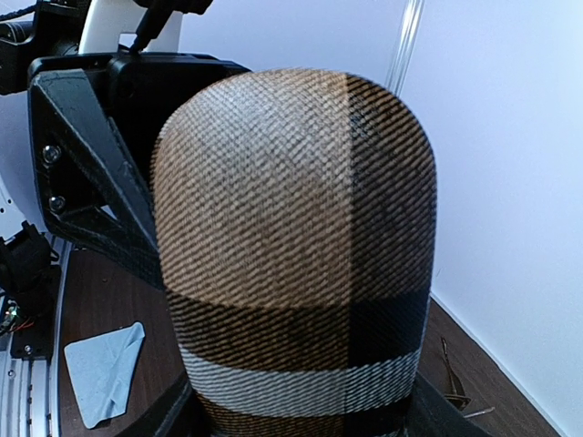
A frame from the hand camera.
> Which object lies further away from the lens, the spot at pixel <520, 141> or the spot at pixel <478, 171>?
spot at pixel <478, 171>
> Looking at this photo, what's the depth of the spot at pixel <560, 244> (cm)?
39.5
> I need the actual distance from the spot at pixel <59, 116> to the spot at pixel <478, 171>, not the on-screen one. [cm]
64.6
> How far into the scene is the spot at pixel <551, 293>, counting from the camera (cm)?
40.5
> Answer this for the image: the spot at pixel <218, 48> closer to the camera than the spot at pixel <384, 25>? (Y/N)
Y
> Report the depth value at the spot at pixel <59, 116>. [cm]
7.7
